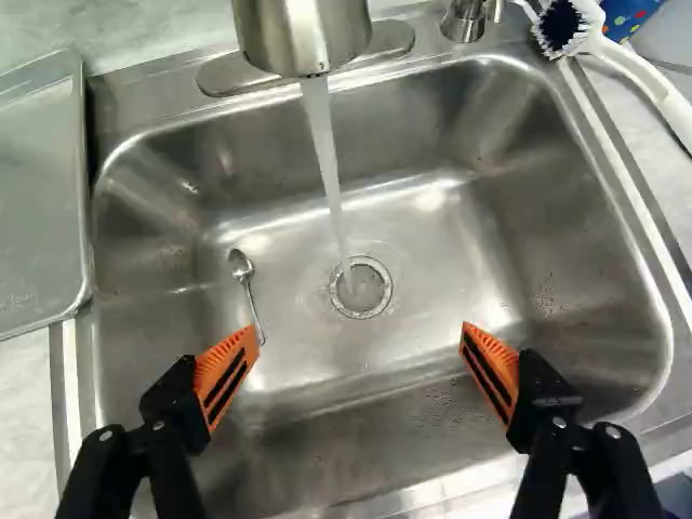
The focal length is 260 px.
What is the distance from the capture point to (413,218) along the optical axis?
470mm

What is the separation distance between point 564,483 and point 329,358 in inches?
14.79

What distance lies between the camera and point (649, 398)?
22.5 centimetres

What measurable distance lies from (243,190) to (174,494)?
1.282 feet

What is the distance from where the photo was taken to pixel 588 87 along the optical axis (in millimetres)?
289

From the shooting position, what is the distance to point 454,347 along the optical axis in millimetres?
425

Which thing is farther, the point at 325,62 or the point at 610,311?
the point at 610,311

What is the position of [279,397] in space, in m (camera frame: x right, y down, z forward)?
(-0.125, 0.206, 0.419)

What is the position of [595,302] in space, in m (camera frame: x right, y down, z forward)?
(0.283, 0.038, 0.302)

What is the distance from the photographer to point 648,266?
9.77 inches

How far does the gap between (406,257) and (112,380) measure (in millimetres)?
408

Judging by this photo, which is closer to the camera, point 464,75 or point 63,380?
point 63,380

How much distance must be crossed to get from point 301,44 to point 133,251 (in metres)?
0.313

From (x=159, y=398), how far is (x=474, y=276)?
44.7 cm

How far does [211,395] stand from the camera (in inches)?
5.02

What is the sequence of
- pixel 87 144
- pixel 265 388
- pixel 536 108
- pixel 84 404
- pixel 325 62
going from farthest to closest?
pixel 265 388
pixel 536 108
pixel 87 144
pixel 84 404
pixel 325 62

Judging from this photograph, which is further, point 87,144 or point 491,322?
point 491,322

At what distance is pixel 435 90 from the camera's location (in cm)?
32.7

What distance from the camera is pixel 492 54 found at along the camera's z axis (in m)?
0.302

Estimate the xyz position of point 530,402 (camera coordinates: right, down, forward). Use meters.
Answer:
(0.075, 0.057, 0.110)

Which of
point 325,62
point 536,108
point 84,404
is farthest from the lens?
point 536,108

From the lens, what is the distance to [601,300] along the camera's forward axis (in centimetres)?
29.4

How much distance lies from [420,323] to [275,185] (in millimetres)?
328
